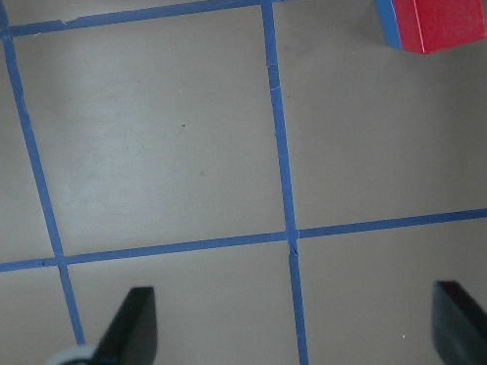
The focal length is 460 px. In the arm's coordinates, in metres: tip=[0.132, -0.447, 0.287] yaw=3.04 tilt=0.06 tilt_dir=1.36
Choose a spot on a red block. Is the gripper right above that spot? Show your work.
Red block: pixel (439, 14)
Spot straight below the gripper: (271, 136)
Gap right in the image ~ 0.119 m
Gap up in the image ~ 0.108 m
Image right, in the arm's axes = (cos(yaw), sin(yaw)) = (cos(3.04), sin(3.04)) = (-0.995, 0.101)
Image up, in the arm's axes = (-sin(yaw), cos(yaw)) = (-0.101, -0.995)
Move = gap right * image right + gap up * image up = 0.119 * (-0.995, 0.101) + 0.108 * (-0.101, -0.995) = (-0.129, -0.095) m
Target = tip + move = (0.132, -0.447) + (-0.129, -0.095) = (0.003, -0.542) m
Distance to move = sqrt((-0.129)**2 + (-0.095)**2) = 0.160 m
Lined up (within 0.02 m)? 0.160 >= 0.02, so no
